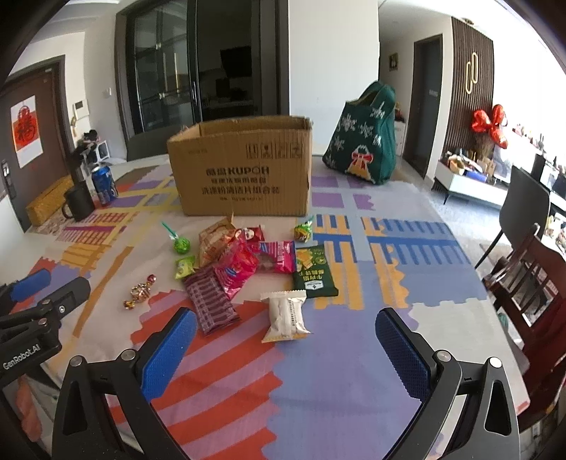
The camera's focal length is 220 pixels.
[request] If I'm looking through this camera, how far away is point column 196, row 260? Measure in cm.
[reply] That's 28.3 cm.
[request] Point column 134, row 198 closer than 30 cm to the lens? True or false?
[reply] false
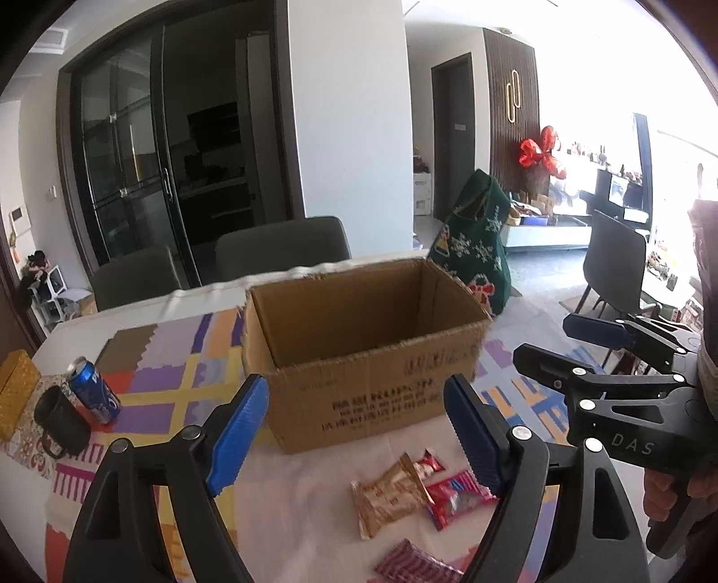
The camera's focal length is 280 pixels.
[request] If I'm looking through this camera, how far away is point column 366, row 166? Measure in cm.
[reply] That's 127.2 cm.
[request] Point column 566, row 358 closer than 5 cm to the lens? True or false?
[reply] false
